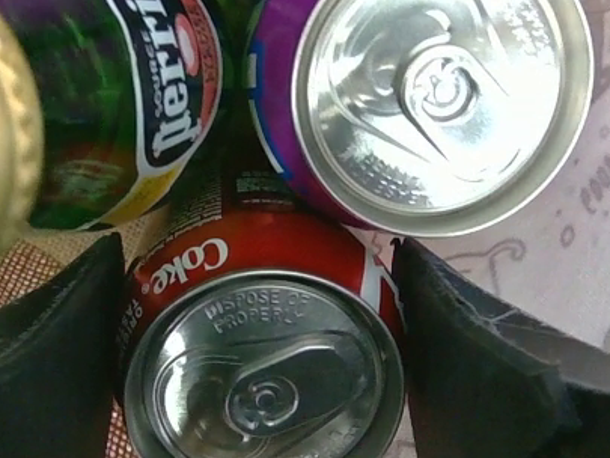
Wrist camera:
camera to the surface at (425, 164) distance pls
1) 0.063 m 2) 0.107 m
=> 2)
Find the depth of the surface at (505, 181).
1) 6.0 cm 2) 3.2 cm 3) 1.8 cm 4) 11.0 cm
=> 4)
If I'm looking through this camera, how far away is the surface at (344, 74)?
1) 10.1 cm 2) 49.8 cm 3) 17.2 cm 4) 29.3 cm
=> 1)
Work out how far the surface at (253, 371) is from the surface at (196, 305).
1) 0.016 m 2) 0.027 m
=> 1)
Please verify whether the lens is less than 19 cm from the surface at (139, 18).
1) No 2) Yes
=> 2)
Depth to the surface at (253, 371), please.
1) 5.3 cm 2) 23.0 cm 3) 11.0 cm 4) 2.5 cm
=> 3)
